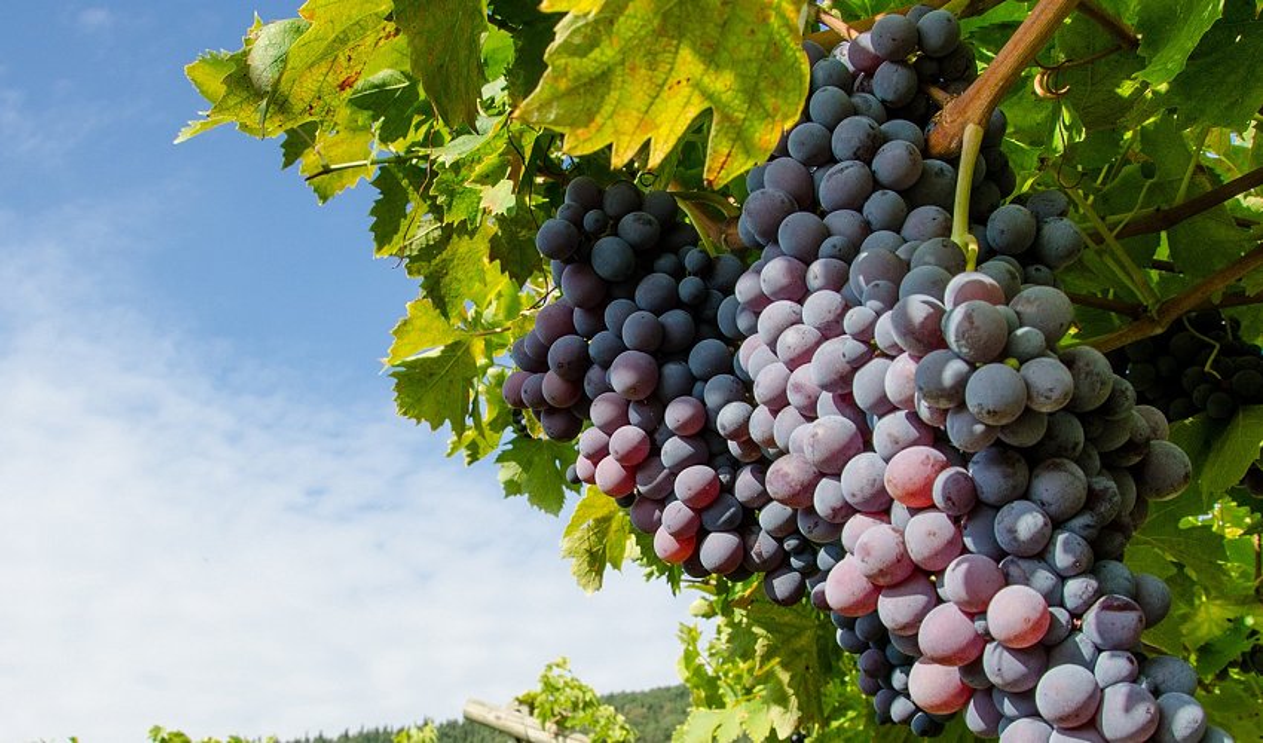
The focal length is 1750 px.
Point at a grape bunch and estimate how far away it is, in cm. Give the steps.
Position in the image: (647, 376)
Opposite edges: (581, 177), (712, 572)
Size in the image = sqrt((712 - 581)^2 + (572 - 177)^2) = 416 px
Actual size: about 15.6 cm
Distance = focal length * actual size / size in the image = 1750 * 15.6 / 416 = 65.6 cm
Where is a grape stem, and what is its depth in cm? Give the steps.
Position in the image: (965, 193)
Opposite edges: (965, 269), (971, 124)
Size in the image = sqrt((971 - 965)^2 + (269 - 124)^2) = 145 px
Actual size: about 4.8 cm
Distance = focal length * actual size / size in the image = 1750 * 4.8 / 145 = 57.9 cm
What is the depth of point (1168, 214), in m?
0.784
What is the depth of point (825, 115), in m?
0.603
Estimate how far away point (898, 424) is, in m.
0.550
